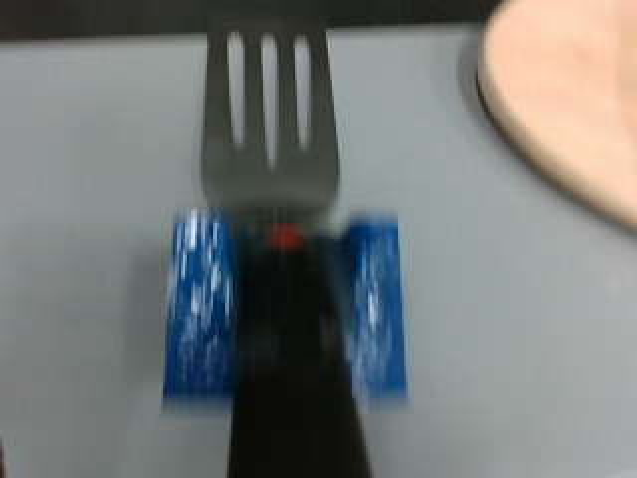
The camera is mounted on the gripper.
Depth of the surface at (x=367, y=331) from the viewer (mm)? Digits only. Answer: 129
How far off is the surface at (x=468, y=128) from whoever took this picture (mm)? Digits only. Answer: 212
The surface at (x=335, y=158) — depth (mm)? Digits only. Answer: 197
